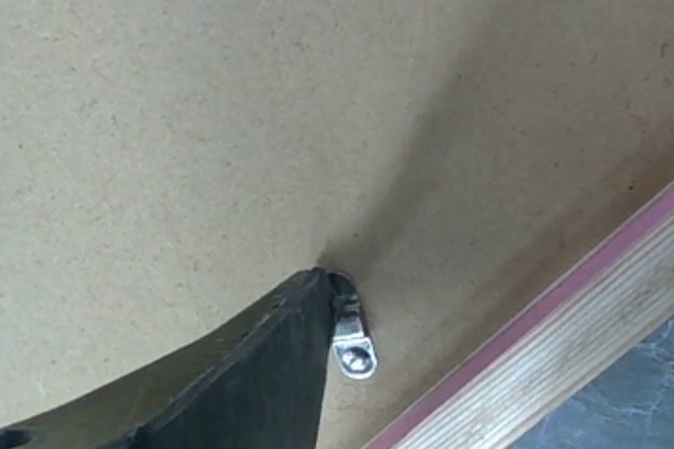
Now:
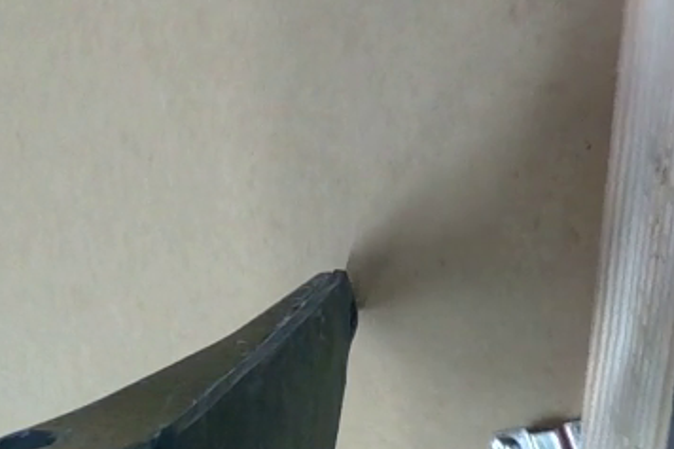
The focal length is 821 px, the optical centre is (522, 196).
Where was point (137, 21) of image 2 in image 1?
out of view
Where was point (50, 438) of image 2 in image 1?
on the gripper
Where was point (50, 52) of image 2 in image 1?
out of view
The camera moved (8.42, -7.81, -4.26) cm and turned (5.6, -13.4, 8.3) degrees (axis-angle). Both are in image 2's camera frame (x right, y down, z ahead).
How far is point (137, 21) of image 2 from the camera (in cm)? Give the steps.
Same point in image 1: out of view, so can't triangulate
Depth ≈ 15.0 cm
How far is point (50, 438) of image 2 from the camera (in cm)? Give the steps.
Same point in image 1: it moves with the camera, so can't triangulate
Depth ≈ 7.4 cm
